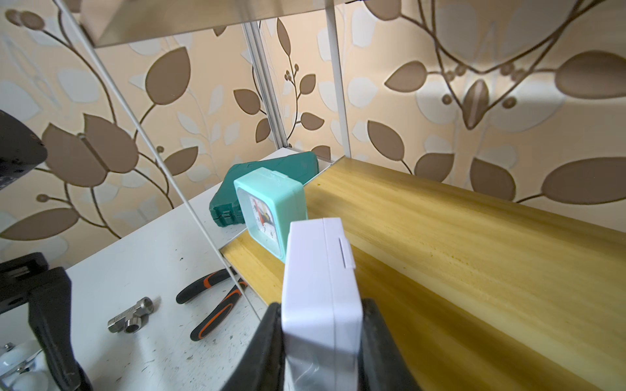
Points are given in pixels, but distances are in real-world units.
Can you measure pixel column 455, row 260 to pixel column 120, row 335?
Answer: About 47.6 cm
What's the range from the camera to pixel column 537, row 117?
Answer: About 32.2 cm
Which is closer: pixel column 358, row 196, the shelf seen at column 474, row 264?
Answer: The shelf seen at column 474, row 264
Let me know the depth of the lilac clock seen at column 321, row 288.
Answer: About 8.0 cm
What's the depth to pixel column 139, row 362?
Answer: About 30.2 cm
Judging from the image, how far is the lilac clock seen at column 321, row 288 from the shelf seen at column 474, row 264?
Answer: About 14.3 cm
